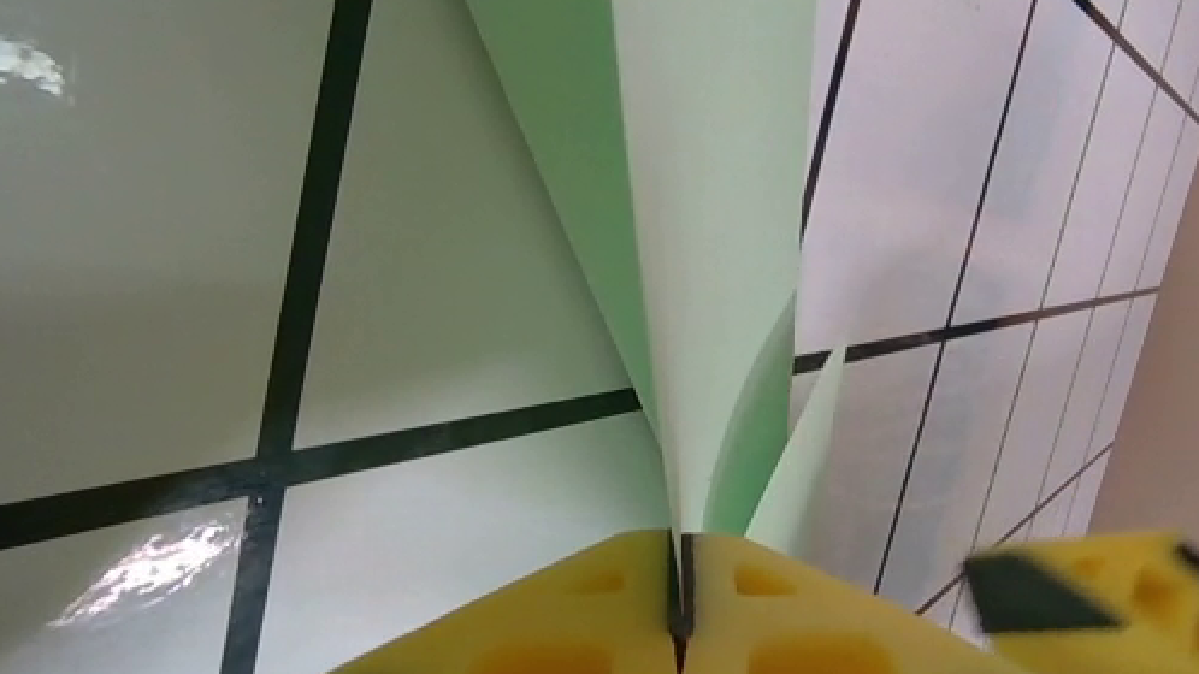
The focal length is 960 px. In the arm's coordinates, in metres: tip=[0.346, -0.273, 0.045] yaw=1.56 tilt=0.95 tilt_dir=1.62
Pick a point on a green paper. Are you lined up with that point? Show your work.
Green paper: pixel (781, 518)
Going straight down, the gripper lands at: (440, 454)
Error right in the picture ≈ 0.081 m
Error up in the picture ≈ -0.064 m
Picture right, in the arm's axes = (cos(yaw), sin(yaw)) = (cos(1.56), sin(1.56)) = (0.011, 1.000)
Picture up, in the arm's axes = (-sin(yaw), cos(yaw)) = (-1.000, 0.011)
Move = error right × picture right + error up × picture up = 0.081 × (0.011, 1.000) + (-0.064) × (-1.000, 0.011) = (0.065, 0.080) m
Goal = tip + move = (0.346, -0.273) + (0.065, 0.080) = (0.411, -0.193) m
Distance to move = √(0.065² + 0.080²) = 0.103 m
Lined up (within 0.02 m)? 0.103 ≥ 0.02, so no
